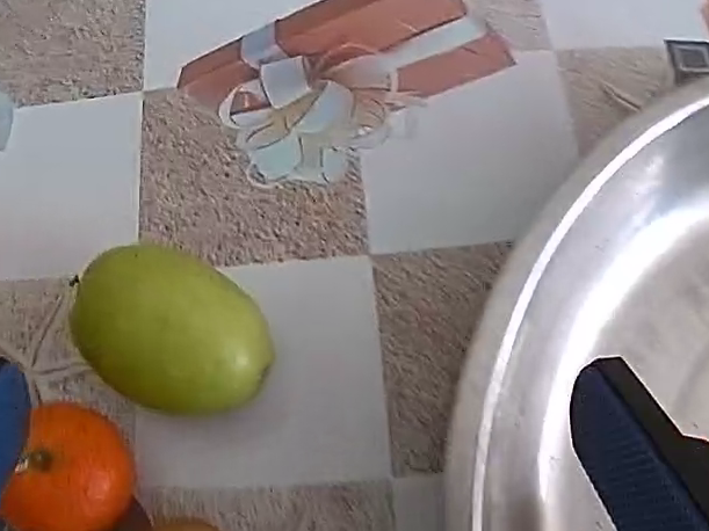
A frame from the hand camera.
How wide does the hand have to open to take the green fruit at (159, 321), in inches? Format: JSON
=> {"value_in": 1.9}
